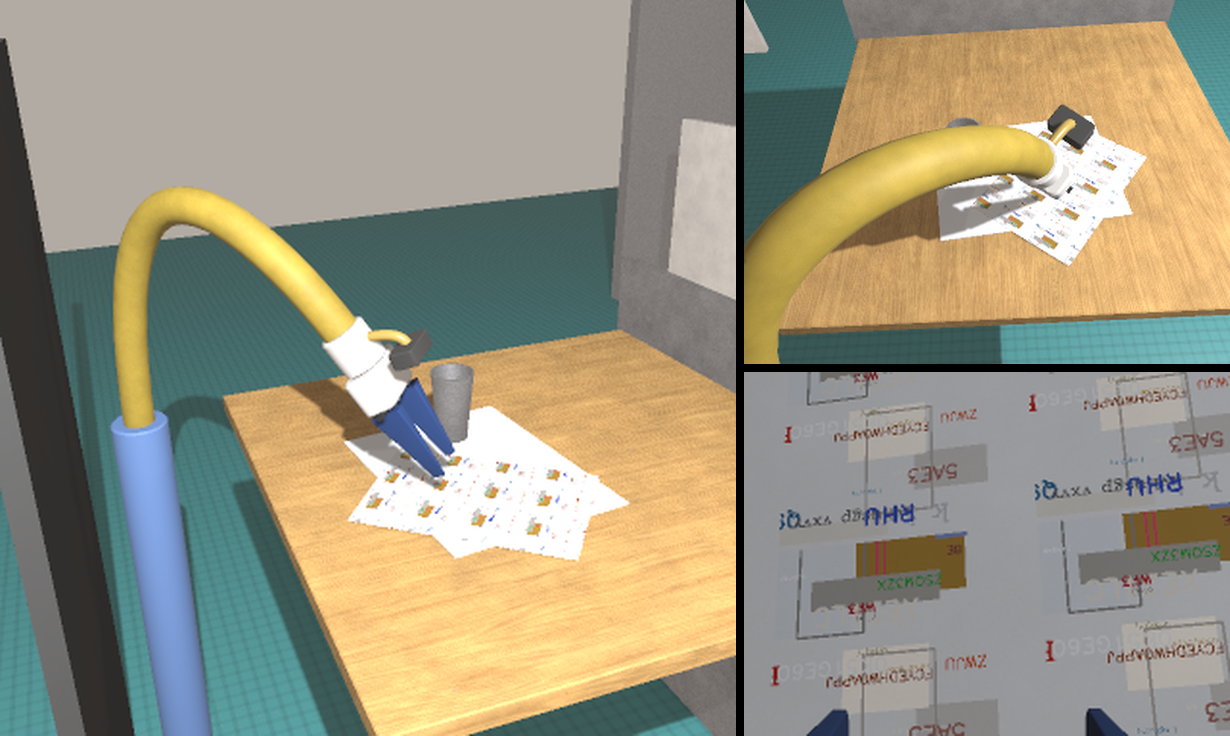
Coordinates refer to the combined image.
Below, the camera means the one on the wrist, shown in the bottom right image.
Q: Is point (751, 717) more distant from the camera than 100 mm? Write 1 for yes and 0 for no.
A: 1
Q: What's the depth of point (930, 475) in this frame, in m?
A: 0.241 m.
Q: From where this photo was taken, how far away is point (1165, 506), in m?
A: 0.225 m.
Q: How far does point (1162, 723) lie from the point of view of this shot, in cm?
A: 20.5 cm.
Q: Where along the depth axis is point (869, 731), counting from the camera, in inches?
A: 8.5 in.
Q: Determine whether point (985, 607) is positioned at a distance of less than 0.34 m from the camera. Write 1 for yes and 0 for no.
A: 1
